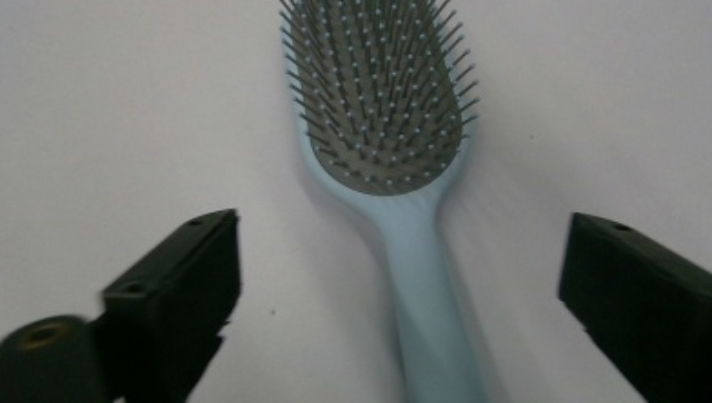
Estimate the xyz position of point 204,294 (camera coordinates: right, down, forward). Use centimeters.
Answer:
(-2.8, 1.8, 7.4)

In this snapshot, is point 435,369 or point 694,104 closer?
point 435,369

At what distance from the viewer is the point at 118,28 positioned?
19.7cm

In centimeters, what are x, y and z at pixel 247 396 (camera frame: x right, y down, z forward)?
(-4.2, 7.6, 15.4)

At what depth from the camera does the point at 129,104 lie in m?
0.187

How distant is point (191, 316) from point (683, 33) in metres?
0.237

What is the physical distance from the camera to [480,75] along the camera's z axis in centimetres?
18.2

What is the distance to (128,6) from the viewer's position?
0.200 meters

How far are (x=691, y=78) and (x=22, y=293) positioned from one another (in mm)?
309

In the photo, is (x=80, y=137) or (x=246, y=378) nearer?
(x=246, y=378)

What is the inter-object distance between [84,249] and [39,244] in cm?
2.1

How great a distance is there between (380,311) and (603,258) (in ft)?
0.316

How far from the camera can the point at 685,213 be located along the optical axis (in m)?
0.161

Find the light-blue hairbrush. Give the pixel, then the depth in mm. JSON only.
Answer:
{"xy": [389, 118], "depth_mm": 155}

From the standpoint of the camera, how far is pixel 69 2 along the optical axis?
0.202m

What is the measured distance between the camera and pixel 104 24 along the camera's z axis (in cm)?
19.8

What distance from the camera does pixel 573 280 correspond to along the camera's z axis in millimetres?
89
